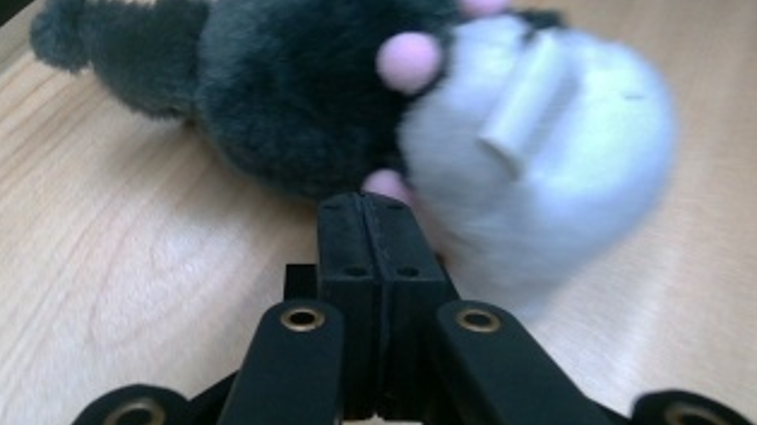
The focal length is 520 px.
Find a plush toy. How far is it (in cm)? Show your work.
Pixel: (539, 126)
Edges: (424, 34), (611, 240)
Size in pixels = √((611 - 424)² + (240 - 34)²) = 278 px
True size ≈ 4.8 cm
Depth = focal length · true size / size in pixels = 520 · 4.8 / 278 = 9.0 cm
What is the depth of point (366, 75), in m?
0.102
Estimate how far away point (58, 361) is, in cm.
11.6
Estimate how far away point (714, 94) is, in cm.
15.1
